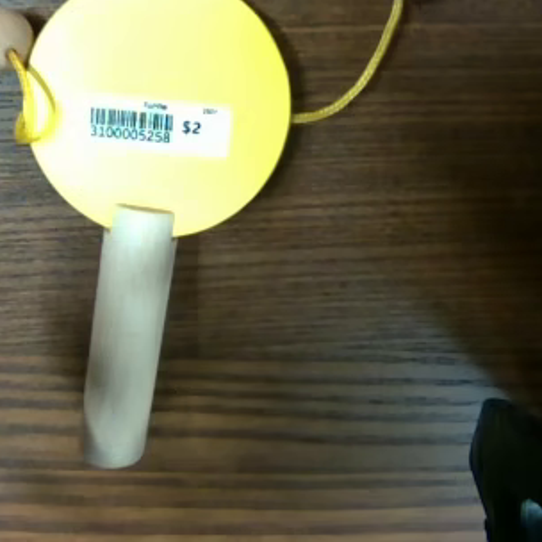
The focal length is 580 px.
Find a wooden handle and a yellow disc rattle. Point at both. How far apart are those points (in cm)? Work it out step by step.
Wooden handle: pixel (136, 268), depth ≈ 11.3 cm
Yellow disc rattle: pixel (156, 116), depth ≈ 10.8 cm
Difference across the image ≈ 2.9 cm
Depth difference = 11.3 − 10.8 = 0.5 cm
Distance = √(difference across the image² + depth difference²) = √(2.9² + 0.5²) = 2.9 cm
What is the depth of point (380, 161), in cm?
12.2
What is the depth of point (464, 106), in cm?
11.8
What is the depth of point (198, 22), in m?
0.10
